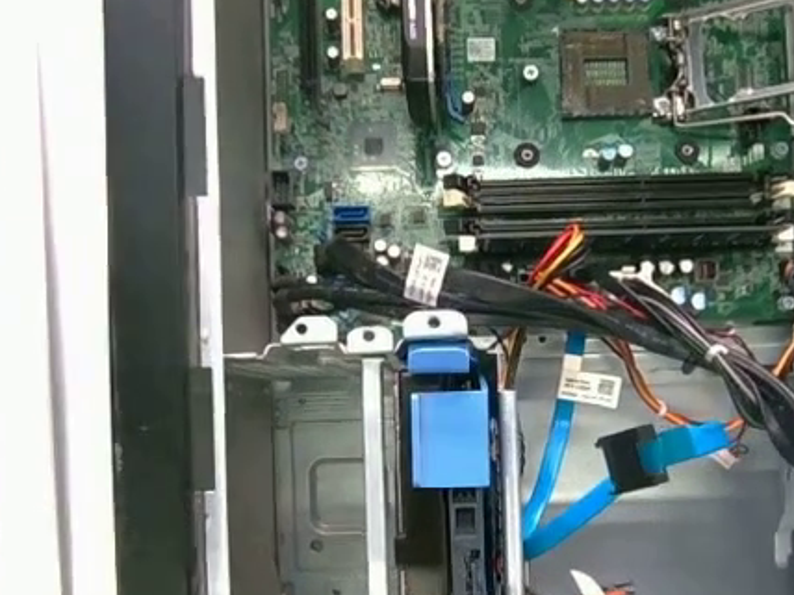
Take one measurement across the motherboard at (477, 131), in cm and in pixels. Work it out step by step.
Real size ≈ 24.2 cm
Opposite edges: (271, 131), (793, 131)
Size in the image = 793 - 271 = 522 px
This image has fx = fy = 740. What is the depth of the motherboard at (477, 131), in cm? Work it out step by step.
Depth = focal length × real size / size in the image = 740 × 24.2 / 522 = 34.3 cm
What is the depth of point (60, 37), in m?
0.364
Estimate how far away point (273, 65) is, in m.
0.344
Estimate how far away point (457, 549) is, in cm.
20.4
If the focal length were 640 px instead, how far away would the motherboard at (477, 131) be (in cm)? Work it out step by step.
Depth = focal length × real size / size in the image = 640 × 24.2 / 522 = 29.7 cm
